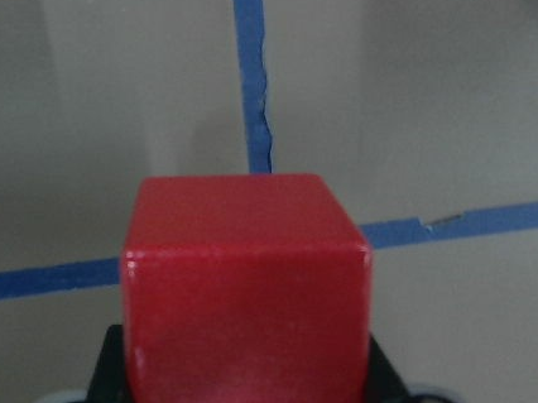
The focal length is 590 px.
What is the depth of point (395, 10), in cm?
19.9
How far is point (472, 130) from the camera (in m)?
0.21
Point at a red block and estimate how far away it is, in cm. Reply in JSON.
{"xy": [245, 269], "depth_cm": 11.8}
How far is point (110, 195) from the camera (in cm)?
20.4
